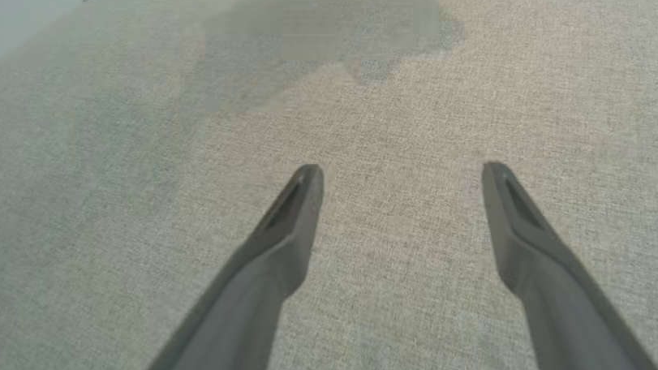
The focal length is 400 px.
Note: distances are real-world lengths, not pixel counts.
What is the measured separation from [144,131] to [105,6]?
30.0 cm

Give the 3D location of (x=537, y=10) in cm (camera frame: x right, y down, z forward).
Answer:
(16.5, -13.8, 28.6)

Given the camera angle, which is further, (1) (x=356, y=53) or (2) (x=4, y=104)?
(2) (x=4, y=104)

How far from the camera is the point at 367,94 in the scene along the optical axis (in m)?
0.264

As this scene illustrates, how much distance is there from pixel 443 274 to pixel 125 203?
7.81 inches

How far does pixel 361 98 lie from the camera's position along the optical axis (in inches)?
10.38

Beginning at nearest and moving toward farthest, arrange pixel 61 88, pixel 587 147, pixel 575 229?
pixel 575 229
pixel 587 147
pixel 61 88

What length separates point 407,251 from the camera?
193 millimetres

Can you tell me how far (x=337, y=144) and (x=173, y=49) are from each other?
0.213 meters

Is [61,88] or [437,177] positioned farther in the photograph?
[61,88]

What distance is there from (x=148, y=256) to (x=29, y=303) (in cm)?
7.6

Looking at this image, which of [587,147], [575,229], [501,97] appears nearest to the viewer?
[575,229]

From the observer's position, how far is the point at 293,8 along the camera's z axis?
371 mm

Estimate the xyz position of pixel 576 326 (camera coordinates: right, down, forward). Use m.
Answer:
(0.040, 0.023, 0.063)

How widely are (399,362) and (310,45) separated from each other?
24.2 centimetres

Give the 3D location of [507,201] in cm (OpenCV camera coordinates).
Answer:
(4.0, 0.4, 8.7)

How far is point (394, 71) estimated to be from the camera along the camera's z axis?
0.272 metres

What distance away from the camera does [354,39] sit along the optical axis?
1.017 ft

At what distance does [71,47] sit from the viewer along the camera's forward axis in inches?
16.98

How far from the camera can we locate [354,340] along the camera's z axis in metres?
0.181

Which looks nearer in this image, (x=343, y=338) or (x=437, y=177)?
(x=343, y=338)

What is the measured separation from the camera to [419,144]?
0.227 metres
